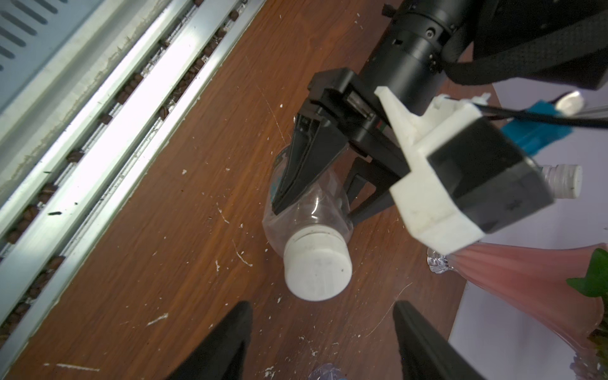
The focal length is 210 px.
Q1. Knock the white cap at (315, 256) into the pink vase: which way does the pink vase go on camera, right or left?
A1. right

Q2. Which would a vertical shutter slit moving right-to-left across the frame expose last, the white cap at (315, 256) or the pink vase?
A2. the white cap

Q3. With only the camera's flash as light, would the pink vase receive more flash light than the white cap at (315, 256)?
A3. no

